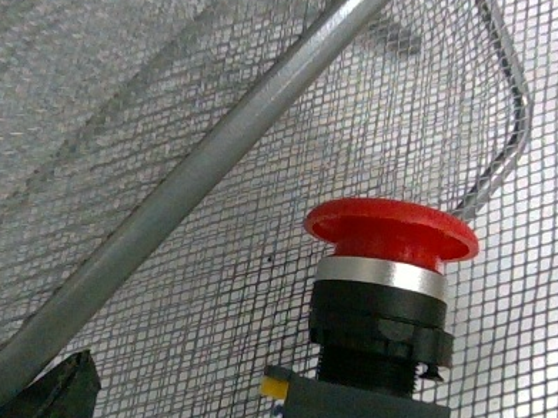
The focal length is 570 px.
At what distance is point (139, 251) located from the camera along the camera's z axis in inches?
3.81

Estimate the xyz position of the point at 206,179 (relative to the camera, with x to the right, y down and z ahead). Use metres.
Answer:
(-0.013, -0.005, 0.099)

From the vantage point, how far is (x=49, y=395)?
83 mm

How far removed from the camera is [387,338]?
10.2cm

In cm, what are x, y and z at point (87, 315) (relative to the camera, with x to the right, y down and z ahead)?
(-3.3, 1.8, 9.6)

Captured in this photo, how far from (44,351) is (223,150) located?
46 millimetres

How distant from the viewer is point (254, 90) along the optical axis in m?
0.102

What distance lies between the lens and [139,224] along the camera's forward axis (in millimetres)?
96

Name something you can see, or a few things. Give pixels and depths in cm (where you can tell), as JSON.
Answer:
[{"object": "silver wire rack", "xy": [243, 129]}, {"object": "button", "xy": [391, 231], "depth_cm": 11.0}]

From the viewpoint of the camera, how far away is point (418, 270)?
0.352ft

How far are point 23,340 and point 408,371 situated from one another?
69mm

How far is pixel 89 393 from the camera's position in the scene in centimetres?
9.3

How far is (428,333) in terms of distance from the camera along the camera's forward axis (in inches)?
4.17

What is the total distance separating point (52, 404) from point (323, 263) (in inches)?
2.22
